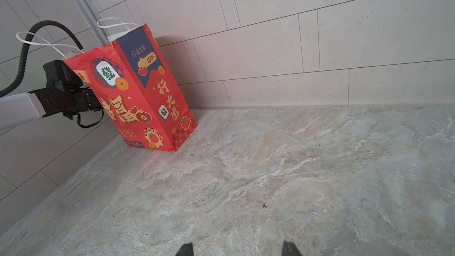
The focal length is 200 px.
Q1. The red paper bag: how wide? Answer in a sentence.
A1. I'd put it at 7.8 inches.

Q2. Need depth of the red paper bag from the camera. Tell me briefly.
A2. Estimated at 16.9 inches.

